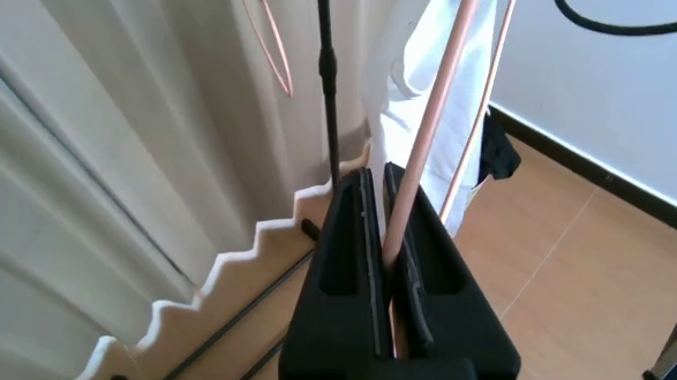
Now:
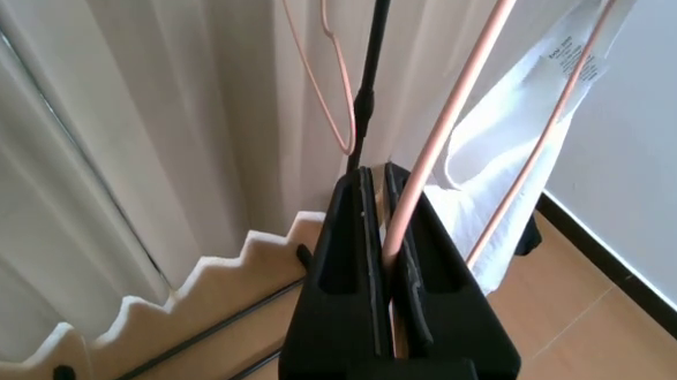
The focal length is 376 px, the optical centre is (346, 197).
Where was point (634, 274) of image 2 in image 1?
[615, 174]
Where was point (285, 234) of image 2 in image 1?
[290, 216]
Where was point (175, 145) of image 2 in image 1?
[167, 147]
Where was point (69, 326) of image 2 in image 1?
[111, 338]
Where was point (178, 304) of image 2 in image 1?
[204, 301]
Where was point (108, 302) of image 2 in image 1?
[139, 309]
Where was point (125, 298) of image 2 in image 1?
[154, 304]
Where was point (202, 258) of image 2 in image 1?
[219, 255]
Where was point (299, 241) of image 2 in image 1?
[302, 217]
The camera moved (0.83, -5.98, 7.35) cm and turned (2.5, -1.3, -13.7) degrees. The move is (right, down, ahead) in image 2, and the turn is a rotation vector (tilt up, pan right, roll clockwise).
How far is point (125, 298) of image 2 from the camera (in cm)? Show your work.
In image 1: (154, 304)
Lens distortion: small
Without the rotation = (154, 304) rotated by (-2.5, 1.3, 13.7) degrees = (141, 273)
Disparity in y = 273 − 298 = -25 px
Pixels from centre = 273 − 197 = 76 px
Depth = (focal length × move down − pixels from centre × move ahead) / disparity = (376 × (-5.98) − 76 × 7.35) / (-25) = (-2248.48 − 558.6) / (-25) = -2807.08 / (-25) = 112.3 cm
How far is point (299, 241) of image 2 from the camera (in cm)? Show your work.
In image 1: (302, 217)
Lens distortion: small
Without the rotation = (302, 217) rotated by (-2.5, 1.3, 13.7) degrees = (305, 223)
Disparity in y = 223 − 241 = -18 px
Pixels from centre = 223 − 197 = 26 px
Depth = (focal length × move down − pixels from centre × move ahead) / disparity = (376 × (-5.98) − 26 × 7.35) / (-18) = (-2248.48 − 191.1) / (-18) = -2439.58 / (-18) = 135.5 cm
